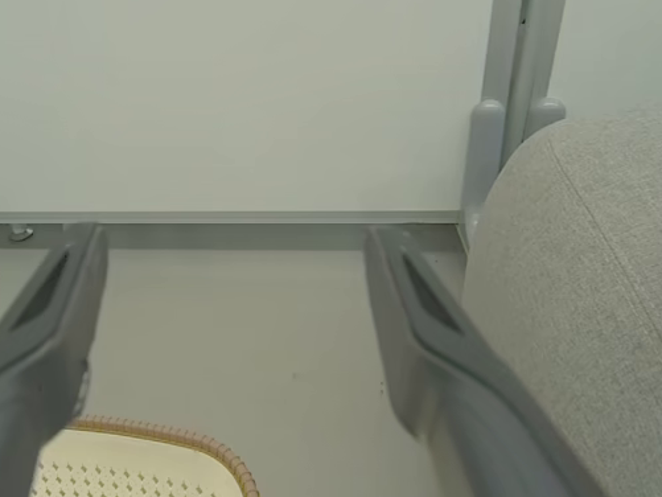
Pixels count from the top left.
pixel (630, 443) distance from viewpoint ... 33 centimeters
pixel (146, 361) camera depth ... 75 centimeters
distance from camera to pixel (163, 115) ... 79 centimeters
